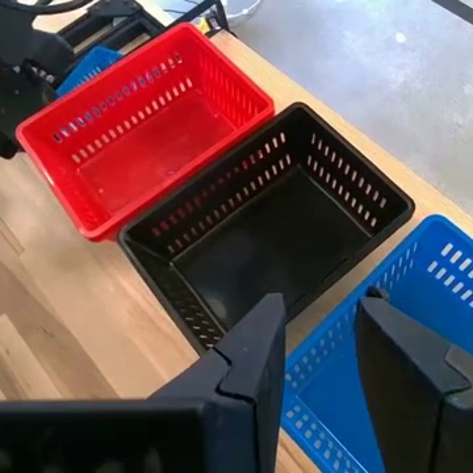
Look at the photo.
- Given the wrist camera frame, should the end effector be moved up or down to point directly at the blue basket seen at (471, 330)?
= down
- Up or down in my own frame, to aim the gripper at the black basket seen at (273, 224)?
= down
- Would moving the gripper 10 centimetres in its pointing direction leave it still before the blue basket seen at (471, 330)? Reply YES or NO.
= YES
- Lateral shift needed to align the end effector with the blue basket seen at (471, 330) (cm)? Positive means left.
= -11.8
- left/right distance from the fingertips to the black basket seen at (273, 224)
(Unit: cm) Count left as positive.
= 1.5
